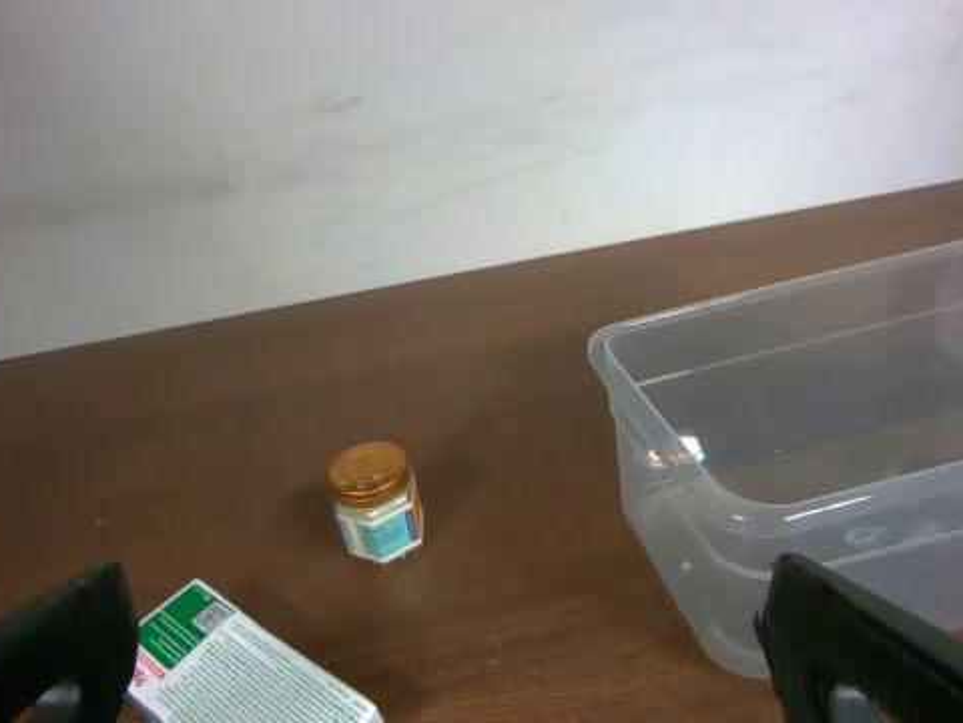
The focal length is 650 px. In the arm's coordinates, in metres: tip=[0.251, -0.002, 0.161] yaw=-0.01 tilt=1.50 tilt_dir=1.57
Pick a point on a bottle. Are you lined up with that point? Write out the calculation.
Bottle: at (370, 474)
Going straight down, the gripper lands: below the picture
Gap right in the picture ≈ -0.061 m
Gap up in the picture ≈ 0.180 m
Picture right, in the arm's axes = (cos(yaw), sin(yaw)) = (cos(-0.01), sin(-0.01)) = (1.000, -0.010)
Picture up, in the arm's axes = (-sin(yaw), cos(yaw)) = (0.010, 1.000)
Move = gap right × picture right + gap up × picture up = -0.061 × (1.000, -0.010) + 0.180 × (0.010, 1.000) = (-0.059, 0.181) m
New position = tip + move = (0.251, -0.002) + (-0.059, 0.181) = (0.192, 0.179) m
Length of the move = √((-0.059)² + 0.181²) = 0.190 m
Lined up (within 0.02 m)? 0.190 ≥ 0.02, so no
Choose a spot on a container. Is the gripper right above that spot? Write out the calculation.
Container: at (839, 432)
Going straight down, the gripper lands: below the picture
Gap right in the picture ≈ 0.188 m
Gap up in the picture ≈ 0.225 m
Picture right, in the arm's axes = (cos(yaw), sin(yaw)) = (cos(-0.01), sin(-0.01)) = (1.000, -0.010)
Picture up, in the arm's axes = (-sin(yaw), cos(yaw)) = (0.010, 1.000)
Move = gap right × picture right + gap up × picture up = 0.188 × (1.000, -0.010) + 0.225 × (0.010, 1.000) = (0.190, 0.223) m
New position = tip + move = (0.251, -0.002) + (0.190, 0.223) = (0.441, 0.221) m
Length of the move = √(0.190² + 0.223²) = 0.293 m
Lined up (within 0.02 m)? 0.293 ≥ 0.02, so no
